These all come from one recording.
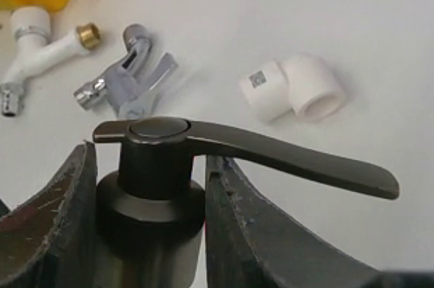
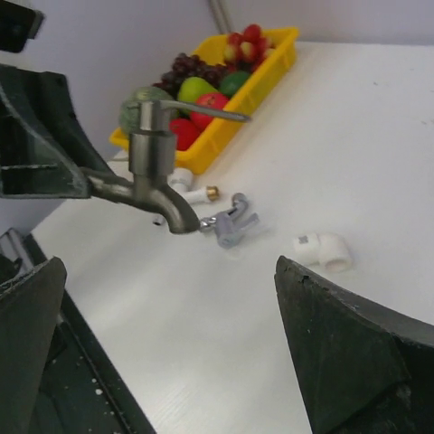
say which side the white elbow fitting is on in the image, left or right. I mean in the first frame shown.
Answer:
Right.
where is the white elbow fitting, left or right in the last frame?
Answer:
Right.
